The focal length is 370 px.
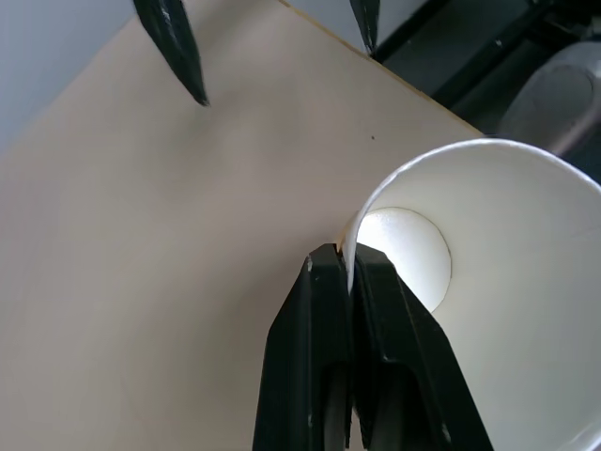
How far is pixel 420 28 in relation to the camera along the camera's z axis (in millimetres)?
1013

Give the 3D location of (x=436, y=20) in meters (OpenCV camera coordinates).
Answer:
(0.370, -0.571, 1.005)

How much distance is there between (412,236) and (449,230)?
0.014m

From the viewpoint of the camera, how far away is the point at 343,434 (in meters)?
0.065

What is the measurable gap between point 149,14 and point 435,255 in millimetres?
142

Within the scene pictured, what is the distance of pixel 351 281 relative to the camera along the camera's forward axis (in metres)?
0.073

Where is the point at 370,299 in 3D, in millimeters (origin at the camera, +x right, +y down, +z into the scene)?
(13, 13, 67)

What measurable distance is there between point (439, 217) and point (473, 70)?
93.3 centimetres

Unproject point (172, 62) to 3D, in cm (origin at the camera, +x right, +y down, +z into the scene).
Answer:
(-5.1, -6.6, 14.6)

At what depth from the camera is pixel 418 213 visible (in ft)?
0.451

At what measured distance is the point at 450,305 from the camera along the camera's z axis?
137mm

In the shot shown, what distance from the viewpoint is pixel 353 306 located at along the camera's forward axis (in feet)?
0.230

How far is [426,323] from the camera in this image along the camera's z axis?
65 mm

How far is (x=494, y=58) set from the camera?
2.937ft

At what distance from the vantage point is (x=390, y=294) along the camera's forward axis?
0.223ft
